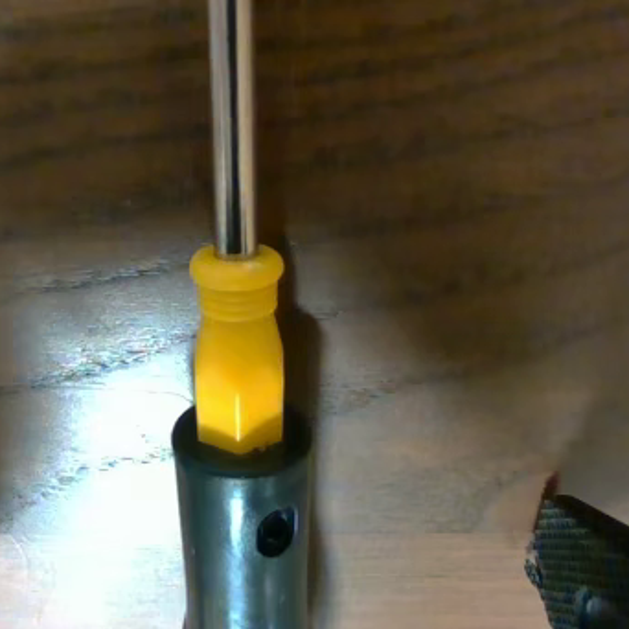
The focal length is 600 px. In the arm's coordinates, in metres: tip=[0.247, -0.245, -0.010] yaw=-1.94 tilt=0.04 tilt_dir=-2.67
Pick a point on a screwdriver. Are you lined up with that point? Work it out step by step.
Screwdriver: at (241, 434)
Where the gripper would land: (241, 547)
Gap right in the image ~ -0.001 m
Gap up in the image ~ 0.030 m
Image right, in the arm's axes = (cos(yaw), sin(yaw)) = (cos(-1.94), sin(-1.94)) = (-0.361, -0.933)
Image up, in the arm's axes = (-sin(yaw), cos(yaw)) = (0.933, -0.361)
Move = gap right * image right + gap up * image up = -0.001 * (-0.361, -0.933) + 0.030 * (0.933, -0.361) = (0.028, -0.010) m
Target = tip + move = (0.247, -0.245) + (0.028, -0.010) = (0.275, -0.255) m
Length of the move = sqrt(0.028**2 + (-0.010)**2) = 0.030 m
Lined up (within 0.02 m)? 0.030 >= 0.02, so no
